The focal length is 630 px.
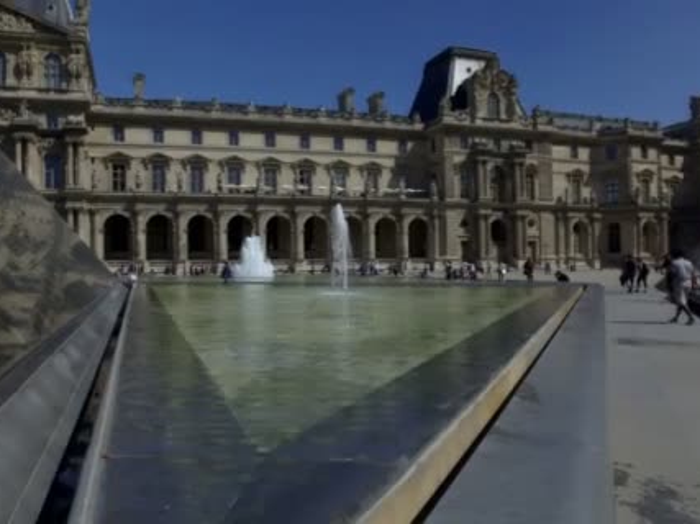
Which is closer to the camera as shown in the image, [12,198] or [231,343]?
[12,198]

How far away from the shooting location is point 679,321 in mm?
11497

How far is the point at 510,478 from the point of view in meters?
2.36

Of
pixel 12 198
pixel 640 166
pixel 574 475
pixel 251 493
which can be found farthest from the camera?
pixel 640 166

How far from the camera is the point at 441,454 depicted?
2.53m

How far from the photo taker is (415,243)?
189 feet

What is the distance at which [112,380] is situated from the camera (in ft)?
12.0

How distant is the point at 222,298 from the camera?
14.9 metres

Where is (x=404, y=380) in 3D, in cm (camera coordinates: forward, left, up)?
(429, -36, -81)

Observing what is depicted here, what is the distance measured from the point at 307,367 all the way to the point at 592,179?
205 ft

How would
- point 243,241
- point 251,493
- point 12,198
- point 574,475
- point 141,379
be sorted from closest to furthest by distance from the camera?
1. point 251,493
2. point 574,475
3. point 141,379
4. point 12,198
5. point 243,241

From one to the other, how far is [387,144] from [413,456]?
5366 centimetres

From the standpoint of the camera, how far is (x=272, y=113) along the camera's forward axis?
5111 centimetres

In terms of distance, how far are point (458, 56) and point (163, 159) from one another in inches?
1174

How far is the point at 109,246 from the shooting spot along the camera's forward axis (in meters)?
47.9

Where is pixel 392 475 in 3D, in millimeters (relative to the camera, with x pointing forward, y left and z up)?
(2126, -141, -719)

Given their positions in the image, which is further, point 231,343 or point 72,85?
point 72,85

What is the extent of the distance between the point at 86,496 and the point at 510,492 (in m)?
1.41

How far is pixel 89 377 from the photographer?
146 inches

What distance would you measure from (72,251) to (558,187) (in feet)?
189

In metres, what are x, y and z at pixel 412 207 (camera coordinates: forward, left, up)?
(52.09, -5.07, 4.51)

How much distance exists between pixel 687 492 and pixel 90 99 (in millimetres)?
46933
